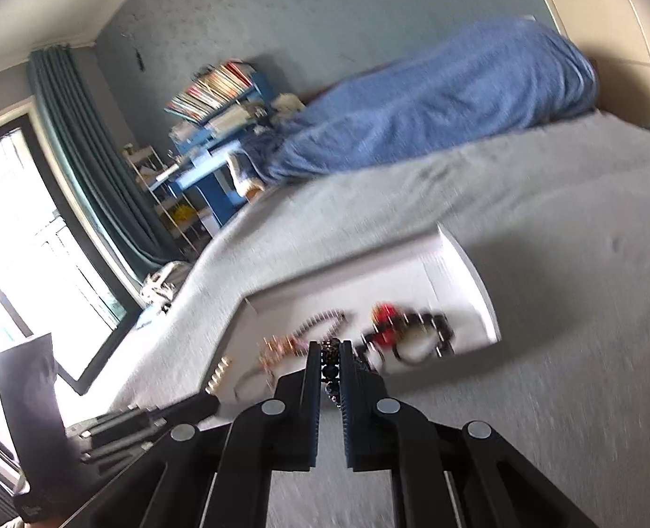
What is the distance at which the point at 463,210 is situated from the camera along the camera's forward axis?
416 mm

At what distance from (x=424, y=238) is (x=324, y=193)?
1.708ft

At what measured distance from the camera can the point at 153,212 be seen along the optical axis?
191.5 centimetres

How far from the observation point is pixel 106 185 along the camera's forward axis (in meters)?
1.55

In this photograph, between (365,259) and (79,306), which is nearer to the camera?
(365,259)

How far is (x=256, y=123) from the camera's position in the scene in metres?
1.33

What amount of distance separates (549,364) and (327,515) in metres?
0.20

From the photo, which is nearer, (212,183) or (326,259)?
(326,259)

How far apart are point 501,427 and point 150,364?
0.51 metres

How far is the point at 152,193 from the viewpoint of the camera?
1.89 metres

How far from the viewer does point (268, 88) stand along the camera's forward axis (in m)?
1.53

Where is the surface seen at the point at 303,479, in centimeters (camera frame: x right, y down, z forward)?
(-1.8, 16.7, 18.0)

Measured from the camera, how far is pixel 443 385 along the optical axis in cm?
20.2

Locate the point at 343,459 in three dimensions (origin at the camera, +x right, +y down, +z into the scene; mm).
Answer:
(14, 148, 184)

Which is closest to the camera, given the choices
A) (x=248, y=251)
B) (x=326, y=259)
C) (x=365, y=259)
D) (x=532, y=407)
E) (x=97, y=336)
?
(x=532, y=407)

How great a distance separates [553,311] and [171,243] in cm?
230.3

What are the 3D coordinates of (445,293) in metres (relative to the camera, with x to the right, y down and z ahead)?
(0.125, 0.030, 0.282)

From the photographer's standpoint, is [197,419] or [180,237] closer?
[197,419]

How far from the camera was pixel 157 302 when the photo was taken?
152.3 cm

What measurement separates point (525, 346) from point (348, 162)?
86.2 centimetres

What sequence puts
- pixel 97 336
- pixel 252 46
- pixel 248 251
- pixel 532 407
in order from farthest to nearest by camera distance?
pixel 97 336
pixel 252 46
pixel 248 251
pixel 532 407

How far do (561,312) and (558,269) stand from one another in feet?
0.20

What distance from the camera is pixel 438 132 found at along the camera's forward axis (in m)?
0.78
